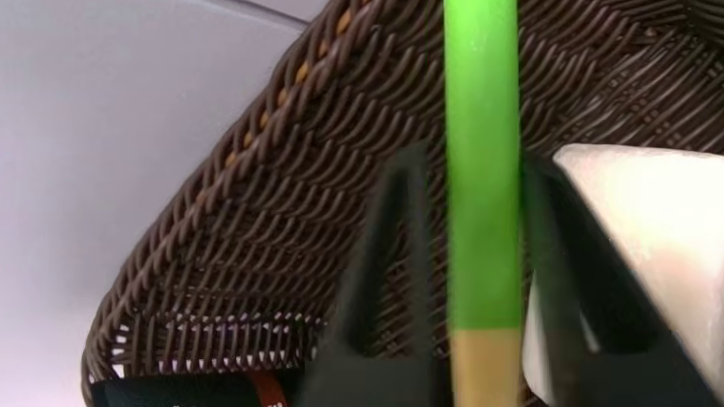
Estimate the distance from the camera to the yellow spoon at pixel (482, 127). Report lengths in mm. Roughly is fine.
120
Tell me how far it is between the white soap bar at pixel (674, 251) and the yellow spoon at pixel (482, 127). Report lengths in mm. Roughly is fine.
81
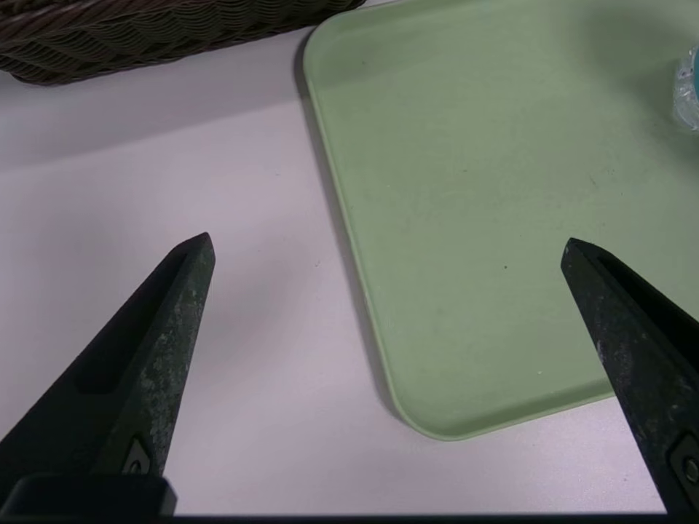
Estimate the distance from the camera to the tray at pixel (503, 145). Report lengths in mm. Roughly is fine.
296
Tell me how far it is between point (366, 492) and the tray at pixel (503, 145). Report lengths in mm. Roughly is fine.
224
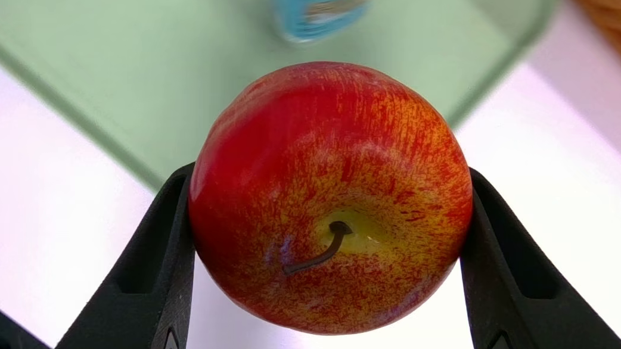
Estimate the distance from the camera to point (596, 267). Report lengths in mm. Roughly is fine.
286
Tell me how far it is between the apple at pixel (329, 196) and point (421, 277). Report lengths in mm. Roughly is fine.
33
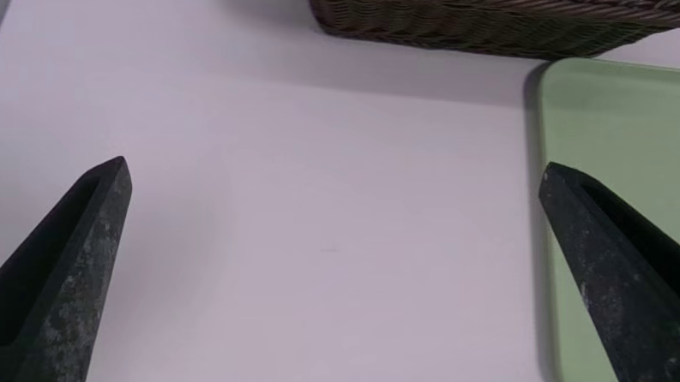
Estimate the distance from the camera to point (591, 235). Report lengths in mm. Roughly is fine.
109
Tell me how far it is between point (102, 134) and point (591, 235). Report lengths in mm. Roughly is fine.
361
